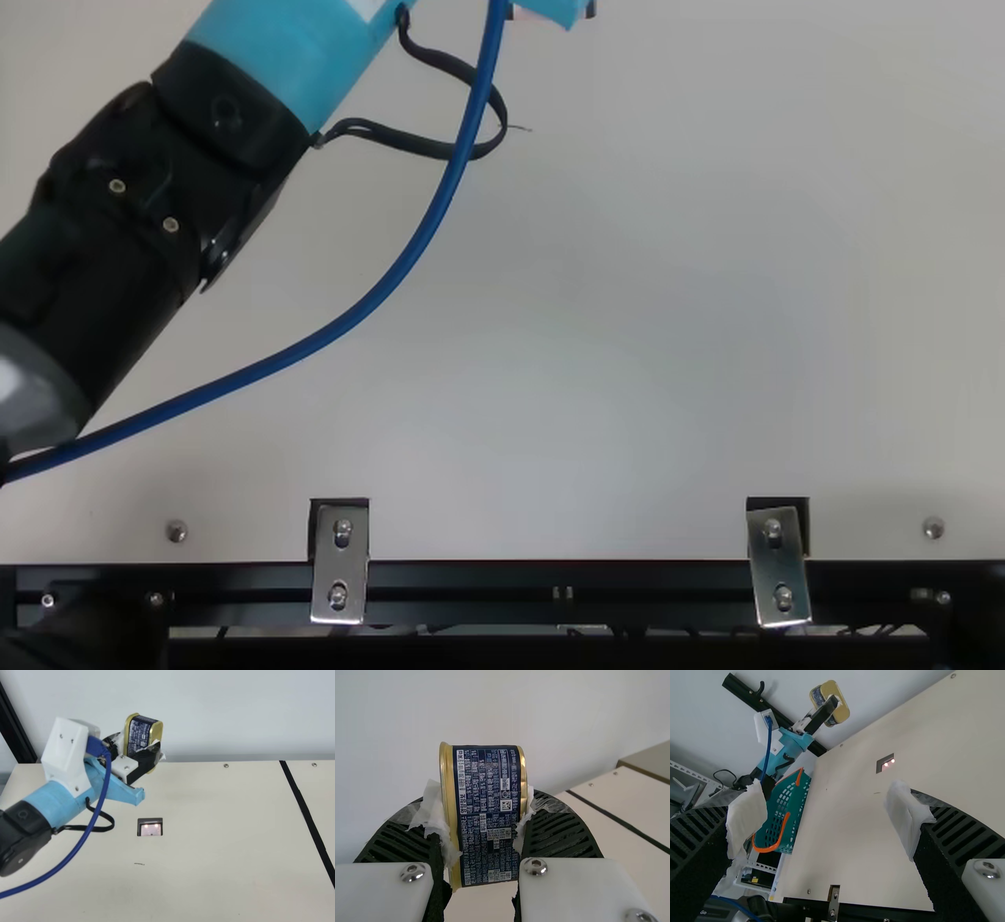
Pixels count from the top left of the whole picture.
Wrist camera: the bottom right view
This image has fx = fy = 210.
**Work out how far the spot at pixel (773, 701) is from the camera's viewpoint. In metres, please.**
Roughly 0.802 m from the viewpoint.

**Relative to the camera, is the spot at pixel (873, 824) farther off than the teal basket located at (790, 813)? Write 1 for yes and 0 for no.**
0

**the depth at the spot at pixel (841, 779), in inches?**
The camera is 29.2 in from the spot at pixel (841, 779).

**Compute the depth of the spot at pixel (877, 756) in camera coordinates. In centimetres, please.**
64.8 cm, roughly.

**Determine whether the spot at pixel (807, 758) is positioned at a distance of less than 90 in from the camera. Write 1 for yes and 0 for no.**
1

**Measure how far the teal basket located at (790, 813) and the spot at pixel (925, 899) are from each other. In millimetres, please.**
Somewhere around 561 mm.

